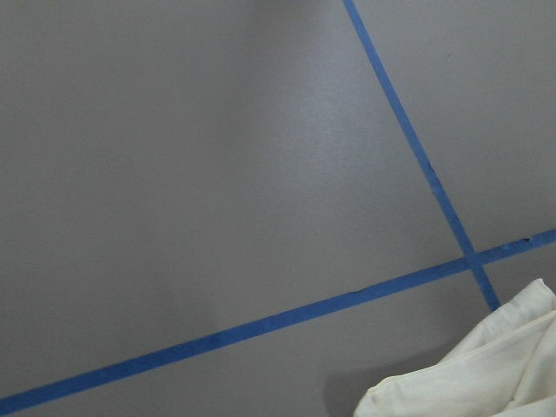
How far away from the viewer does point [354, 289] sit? Around 295 mm
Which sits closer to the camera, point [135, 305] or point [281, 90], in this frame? Point [135, 305]
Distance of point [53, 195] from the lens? Around 300 mm
